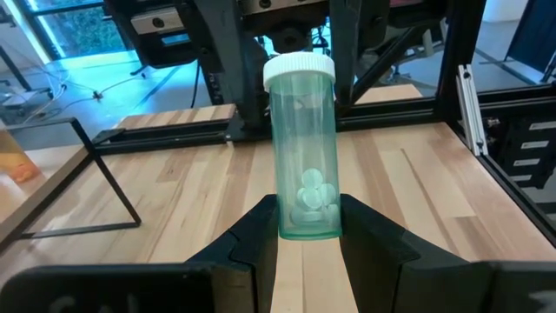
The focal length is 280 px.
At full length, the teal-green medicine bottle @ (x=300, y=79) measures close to 66 millimetres.
